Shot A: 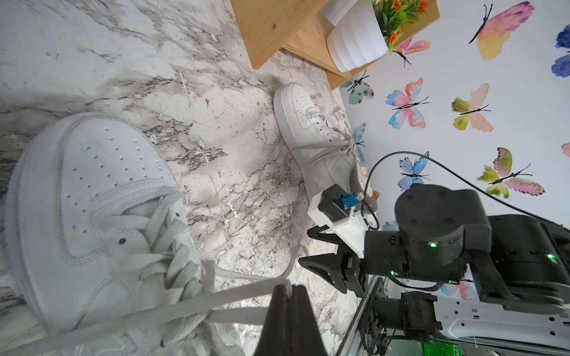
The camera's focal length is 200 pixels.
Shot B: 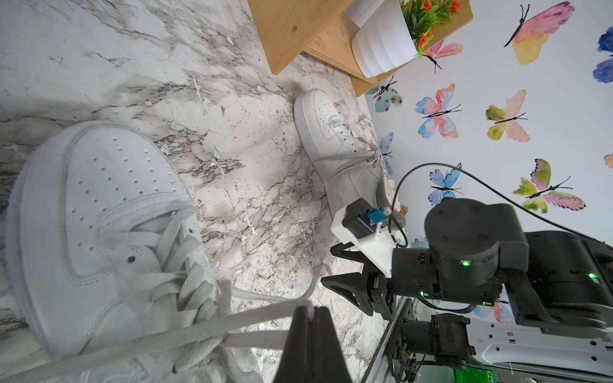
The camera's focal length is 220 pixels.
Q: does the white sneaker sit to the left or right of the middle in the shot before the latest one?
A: Left.
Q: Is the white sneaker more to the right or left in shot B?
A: Left.
